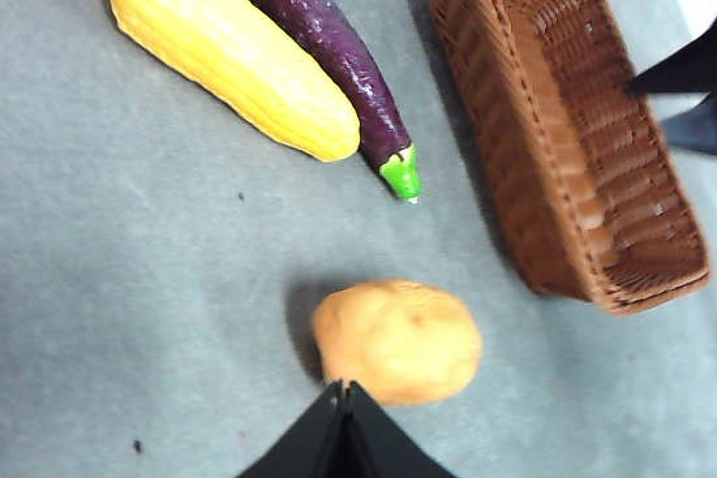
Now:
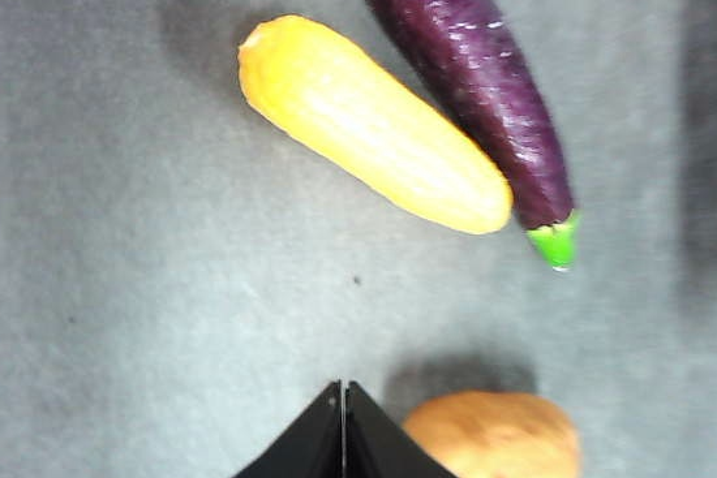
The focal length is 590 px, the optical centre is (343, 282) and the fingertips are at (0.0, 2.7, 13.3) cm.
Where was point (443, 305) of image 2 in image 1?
[323, 229]
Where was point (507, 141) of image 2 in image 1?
[346, 75]
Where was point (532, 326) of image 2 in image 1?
[403, 257]
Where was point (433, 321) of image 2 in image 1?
[317, 241]
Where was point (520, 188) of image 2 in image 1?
[365, 121]
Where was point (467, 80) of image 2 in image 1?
[304, 21]
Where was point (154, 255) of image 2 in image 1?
[35, 144]
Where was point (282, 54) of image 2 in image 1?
out of view
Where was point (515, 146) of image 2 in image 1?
[353, 80]
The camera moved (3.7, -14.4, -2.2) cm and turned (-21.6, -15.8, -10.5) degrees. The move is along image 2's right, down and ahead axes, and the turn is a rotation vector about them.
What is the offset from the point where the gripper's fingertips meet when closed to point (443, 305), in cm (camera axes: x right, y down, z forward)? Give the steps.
Match in image 1: (323, 229)
Lens distortion: small
Corrected for the turn = (323, 229) rotated by (21.6, 15.8, 10.5) degrees = (532, -8)
Disparity in y = -8 - 305 = -313 px
Pixels from centre = -8 - 282 = -290 px
Depth = (focal length × move down - pixels from centre × move ahead) / disparity = (590 × (-14.4) - (-290) × (-2.2)) / (-313) = (-8496 - 638) / (-313) = -9134 / (-313) = 29.2 cm
Right of the camera = (x - centre x) × depth / focal length = (443 - 343) × 29.2 / 590 = 4.9 cm
Down from the camera = (y - centre y) × depth / focal length = (305 - 282) × 29.2 / 590 = 1.1 cm
Offset = (right, down, depth) - fingertips = (4.9, 1.1, 29.2) - (0.0, 2.7, 13.3) = (4.9, -1.6, 15.9) cm
Between the fingers? no
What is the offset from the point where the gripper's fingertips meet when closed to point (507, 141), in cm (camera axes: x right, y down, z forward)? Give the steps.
Match in image 1: (346, 75)
Lens distortion: small
Corrected for the turn = (346, 75) rotated by (21.6, 15.8, 10.5) degrees = (613, -230)
Disparity in y = -230 - 141 = -371 px
Pixels from centre = -230 - 282 = -512 px
Depth = (focal length × move down - pixels from centre × move ahead) / disparity = (590 × (-14.4) - (-512) × (-2.2)) / (-371) = (-8496 - 1126.4) / (-371) = -9622.4 / (-371) = 25.9 cm
Right of the camera = (x - centre x) × depth / focal length = (507 - 343) × 25.9 / 590 = 7.2 cm
Down from the camera = (y - centre y) × depth / focal length = (141 - 282) × 25.9 / 590 = -6.2 cm
Offset = (right, down, depth) - fingertips = (7.2, -6.2, 25.9) - (0.0, 2.7, 13.3) = (7.2, -8.9, 12.6) cm
Between the fingers? no
